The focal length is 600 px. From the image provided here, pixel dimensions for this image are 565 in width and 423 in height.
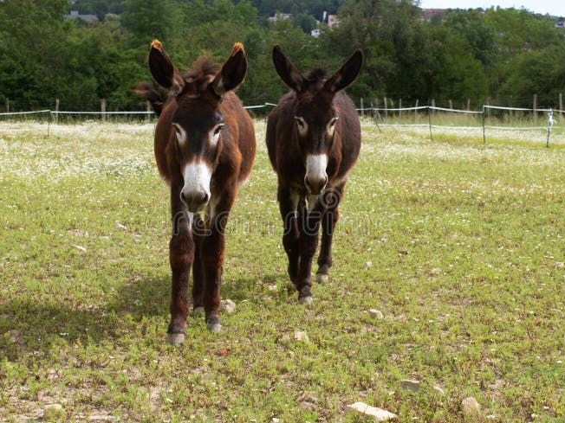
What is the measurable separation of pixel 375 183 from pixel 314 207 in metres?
6.86

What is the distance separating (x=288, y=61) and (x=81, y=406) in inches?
142

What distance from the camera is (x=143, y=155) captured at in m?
16.9

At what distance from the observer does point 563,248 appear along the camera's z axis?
25.9 ft

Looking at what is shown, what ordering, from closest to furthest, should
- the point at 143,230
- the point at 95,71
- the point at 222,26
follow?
1. the point at 143,230
2. the point at 95,71
3. the point at 222,26

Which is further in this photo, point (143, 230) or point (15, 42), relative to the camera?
point (15, 42)

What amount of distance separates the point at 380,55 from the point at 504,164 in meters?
41.7

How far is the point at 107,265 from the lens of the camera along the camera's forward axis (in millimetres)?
6866

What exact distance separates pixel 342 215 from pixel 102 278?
15.0 feet

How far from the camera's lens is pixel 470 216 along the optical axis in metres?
9.84

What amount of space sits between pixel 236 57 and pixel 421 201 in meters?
7.07

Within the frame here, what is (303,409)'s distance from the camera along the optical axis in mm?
3812

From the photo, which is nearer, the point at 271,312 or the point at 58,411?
the point at 58,411

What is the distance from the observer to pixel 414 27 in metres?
57.7

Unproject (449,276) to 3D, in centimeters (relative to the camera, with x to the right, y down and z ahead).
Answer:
(189, 74, 678)

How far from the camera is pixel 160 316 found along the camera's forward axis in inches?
213

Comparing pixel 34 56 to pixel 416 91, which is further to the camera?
pixel 416 91

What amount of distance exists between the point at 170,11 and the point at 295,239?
159 ft

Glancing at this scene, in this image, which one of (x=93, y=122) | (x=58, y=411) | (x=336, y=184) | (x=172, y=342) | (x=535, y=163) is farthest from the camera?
(x=93, y=122)

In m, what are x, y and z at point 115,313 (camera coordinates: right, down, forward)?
(-1.52, 0.93, 5.43)

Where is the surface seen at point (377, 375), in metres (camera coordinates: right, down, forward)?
(0.68, 1.18, 4.28)

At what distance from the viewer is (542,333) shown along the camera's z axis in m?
5.10

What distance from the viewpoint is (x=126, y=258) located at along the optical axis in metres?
7.26
